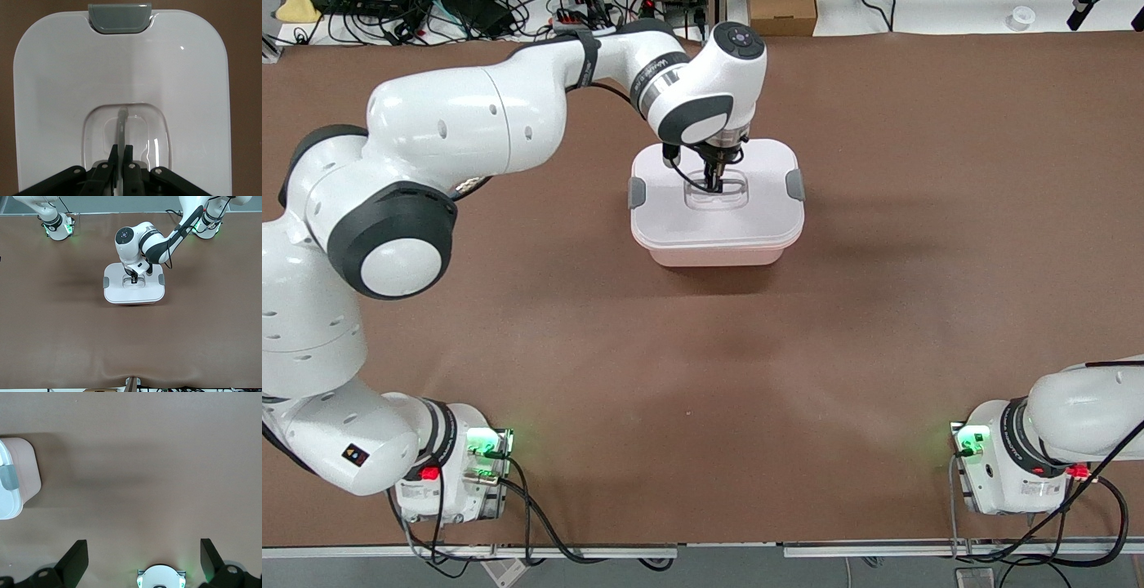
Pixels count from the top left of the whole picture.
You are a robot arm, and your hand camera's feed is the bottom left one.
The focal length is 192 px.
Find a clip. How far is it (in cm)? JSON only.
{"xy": [7, 478], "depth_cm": 47.8}
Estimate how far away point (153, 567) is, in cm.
72.3
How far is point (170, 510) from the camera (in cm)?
65.7
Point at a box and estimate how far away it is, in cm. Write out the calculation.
Pixel: (22, 467)
Edge pixels: (19, 438), (19, 513)
Size in the image = 513 - 438 = 75 px
Physical size: about 22.3 cm
Distance from the camera = focal length * physical size / size in the image = 192 * 22.3 / 75 = 57.1 cm
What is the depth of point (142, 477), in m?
0.626
